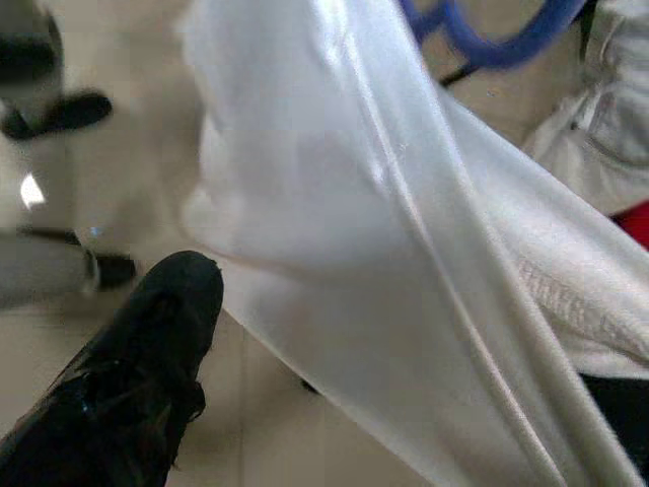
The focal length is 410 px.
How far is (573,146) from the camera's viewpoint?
0.47 m

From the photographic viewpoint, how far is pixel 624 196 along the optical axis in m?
0.42

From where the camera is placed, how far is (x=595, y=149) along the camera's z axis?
17.42 inches

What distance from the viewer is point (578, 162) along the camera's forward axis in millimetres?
459

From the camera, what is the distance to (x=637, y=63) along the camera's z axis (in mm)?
409

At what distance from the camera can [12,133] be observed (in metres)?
0.70

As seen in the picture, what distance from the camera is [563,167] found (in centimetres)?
47.4

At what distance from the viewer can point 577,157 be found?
0.46 meters
